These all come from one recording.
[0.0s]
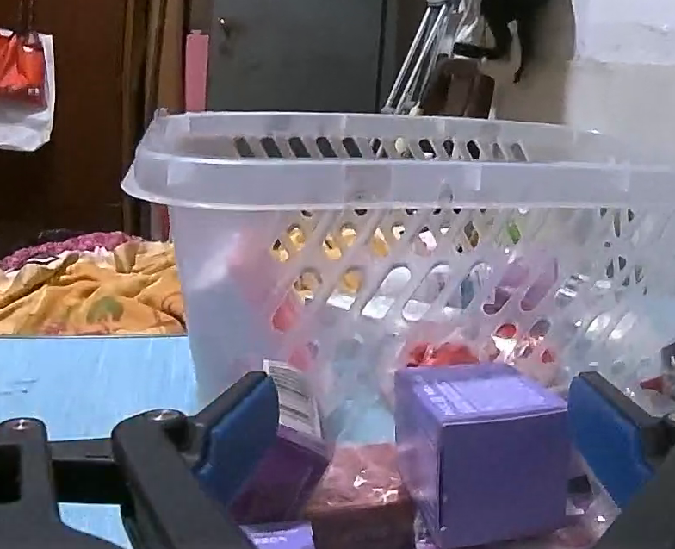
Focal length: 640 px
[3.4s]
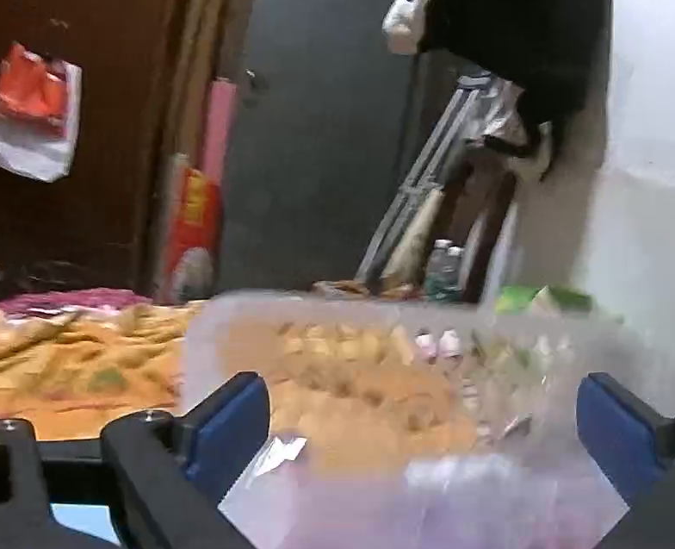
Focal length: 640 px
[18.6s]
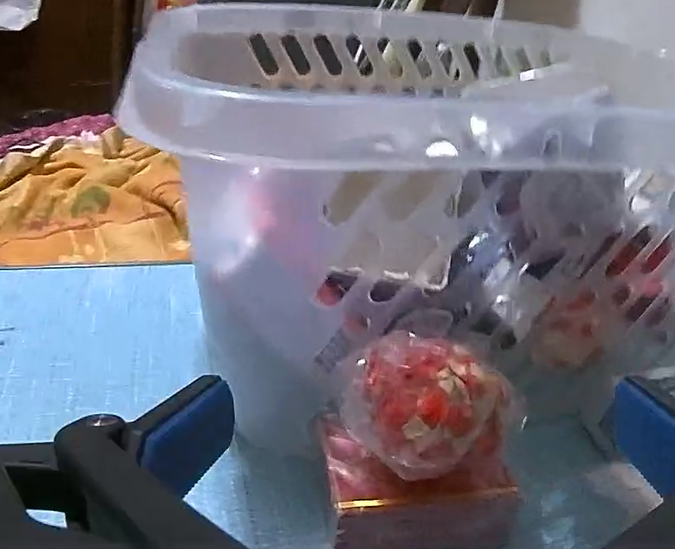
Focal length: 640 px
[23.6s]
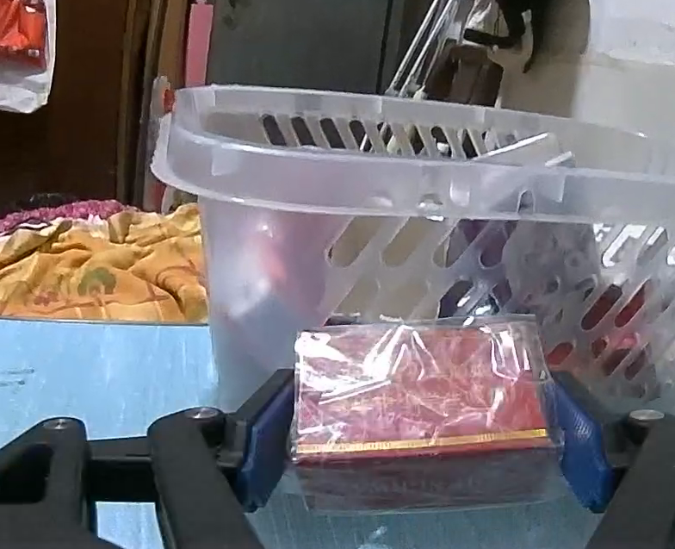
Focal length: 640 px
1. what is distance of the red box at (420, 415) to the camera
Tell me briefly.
0.13 m or so.
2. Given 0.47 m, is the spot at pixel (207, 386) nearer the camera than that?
yes
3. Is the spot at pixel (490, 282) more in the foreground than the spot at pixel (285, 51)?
yes
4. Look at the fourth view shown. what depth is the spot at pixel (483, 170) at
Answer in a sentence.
Its depth is about 0.18 m.
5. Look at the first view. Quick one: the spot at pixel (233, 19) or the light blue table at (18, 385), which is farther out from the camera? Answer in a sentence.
The spot at pixel (233, 19) is the more distant one.
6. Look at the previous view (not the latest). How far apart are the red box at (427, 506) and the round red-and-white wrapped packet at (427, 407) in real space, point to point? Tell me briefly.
Estimated: 0.03 m.
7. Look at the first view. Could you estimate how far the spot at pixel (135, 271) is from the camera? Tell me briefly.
Looks like 1.23 m.
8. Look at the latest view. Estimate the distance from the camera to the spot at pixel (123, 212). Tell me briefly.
Estimated at 1.26 m.
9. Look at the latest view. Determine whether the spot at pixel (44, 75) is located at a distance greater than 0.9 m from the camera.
yes
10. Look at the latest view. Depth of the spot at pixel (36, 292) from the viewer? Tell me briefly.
Looks like 0.94 m.
